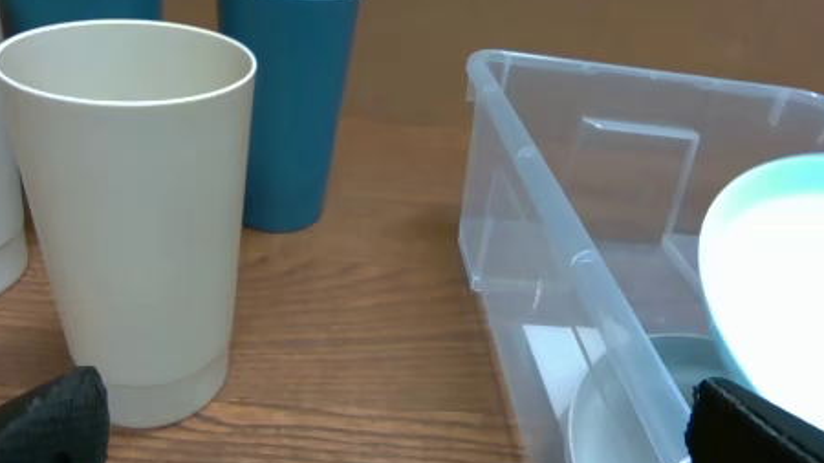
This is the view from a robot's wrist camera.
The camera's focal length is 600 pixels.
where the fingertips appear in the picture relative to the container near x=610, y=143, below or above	below
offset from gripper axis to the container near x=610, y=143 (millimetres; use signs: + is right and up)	[150, -89]
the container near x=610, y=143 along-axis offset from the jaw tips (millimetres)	332
